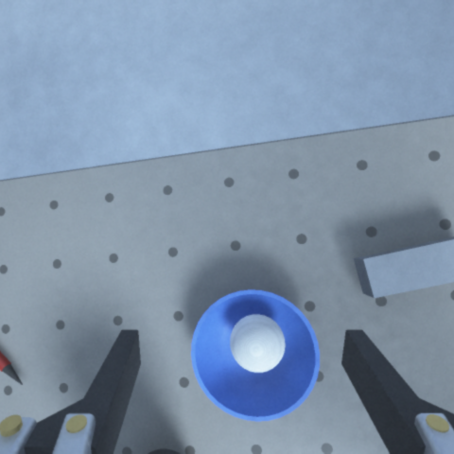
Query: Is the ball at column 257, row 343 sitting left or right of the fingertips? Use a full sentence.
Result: For alignment with the ball at column 257, row 343, the direction of travel is right.
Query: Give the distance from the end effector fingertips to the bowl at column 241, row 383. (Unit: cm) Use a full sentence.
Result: The bowl at column 241, row 383 is located 16.4 centimetres from the end effector's fingertips.
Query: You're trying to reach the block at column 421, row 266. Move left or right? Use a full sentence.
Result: With the gripper as reference, the block at column 421, row 266 sits to the right.
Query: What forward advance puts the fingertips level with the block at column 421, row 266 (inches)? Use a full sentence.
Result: The block at column 421, row 266 lies ahead of the gripper tips, along the gripper axis, by 4.4 inches.
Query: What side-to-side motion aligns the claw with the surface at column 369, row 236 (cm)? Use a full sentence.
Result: For the fingers to line up with the surface at column 369, row 236, the hand should shift 11.2 centimetres right.
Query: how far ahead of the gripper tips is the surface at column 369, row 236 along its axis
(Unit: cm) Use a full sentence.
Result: Along the gripper's pointing direction, the surface at column 369, row 236 lies ahead of the fingertips by 14.9 centimetres.
